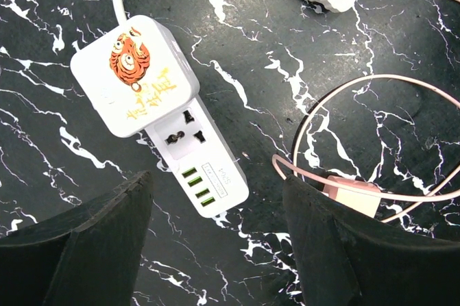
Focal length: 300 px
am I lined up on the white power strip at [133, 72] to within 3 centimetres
no
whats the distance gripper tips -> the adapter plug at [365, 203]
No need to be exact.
around 18 centimetres
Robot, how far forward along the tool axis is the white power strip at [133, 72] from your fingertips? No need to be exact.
around 6 centimetres
